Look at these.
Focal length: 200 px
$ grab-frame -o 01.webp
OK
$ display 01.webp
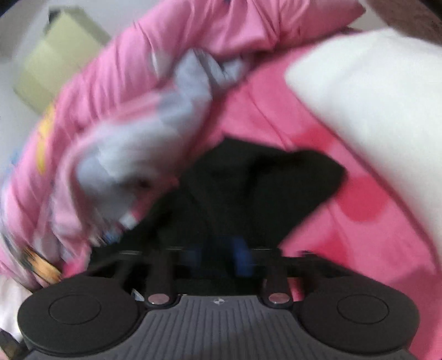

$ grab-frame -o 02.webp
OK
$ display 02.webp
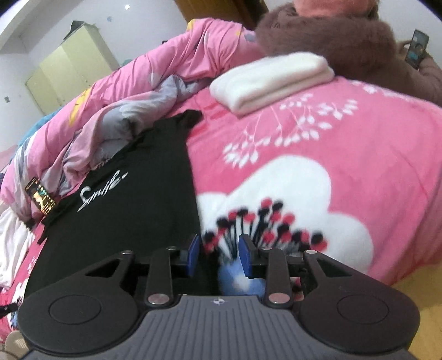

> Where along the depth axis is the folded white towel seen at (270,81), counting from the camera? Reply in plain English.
That's 31.6 cm.
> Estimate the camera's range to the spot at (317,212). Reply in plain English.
Somewhere near 15.2 cm.
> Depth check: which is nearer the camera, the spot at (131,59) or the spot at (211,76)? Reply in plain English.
The nearer one is the spot at (211,76).
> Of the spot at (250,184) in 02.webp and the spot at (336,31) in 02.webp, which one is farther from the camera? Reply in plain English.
The spot at (336,31) in 02.webp is deeper.
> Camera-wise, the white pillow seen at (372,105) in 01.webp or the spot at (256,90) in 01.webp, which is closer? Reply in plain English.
The white pillow seen at (372,105) in 01.webp is nearer the lens.
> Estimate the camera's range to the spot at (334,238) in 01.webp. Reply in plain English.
Somewhere near 12.7 cm.
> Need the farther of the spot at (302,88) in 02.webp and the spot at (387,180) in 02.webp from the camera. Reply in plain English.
The more distant is the spot at (302,88) in 02.webp.
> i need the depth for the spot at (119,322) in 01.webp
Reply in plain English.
4.2 cm from the camera.
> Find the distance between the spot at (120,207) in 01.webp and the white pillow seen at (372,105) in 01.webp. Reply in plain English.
About 35.7 cm.
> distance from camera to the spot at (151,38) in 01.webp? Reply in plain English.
The camera is 26.7 cm from the spot at (151,38) in 01.webp.
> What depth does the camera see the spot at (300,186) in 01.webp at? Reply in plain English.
I'd estimate 16.2 cm.
